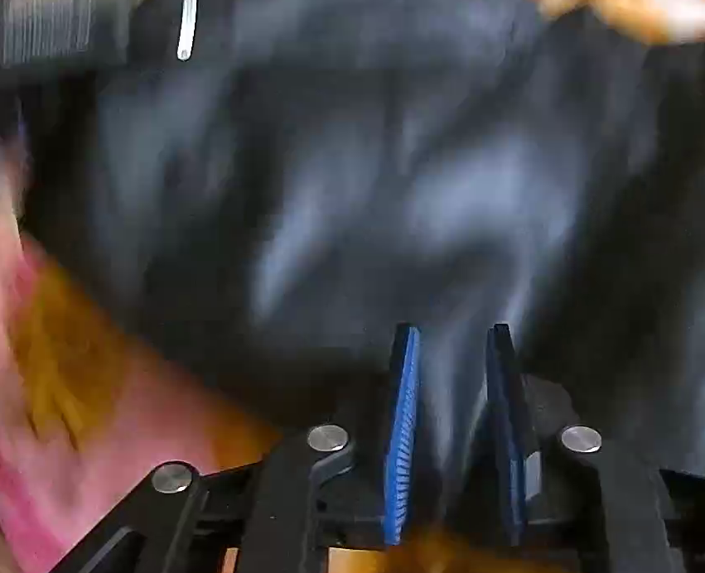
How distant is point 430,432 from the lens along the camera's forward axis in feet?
0.41

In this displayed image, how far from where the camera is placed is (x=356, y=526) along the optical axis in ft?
0.22

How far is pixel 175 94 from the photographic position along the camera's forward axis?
145 millimetres

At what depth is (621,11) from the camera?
0.994 feet
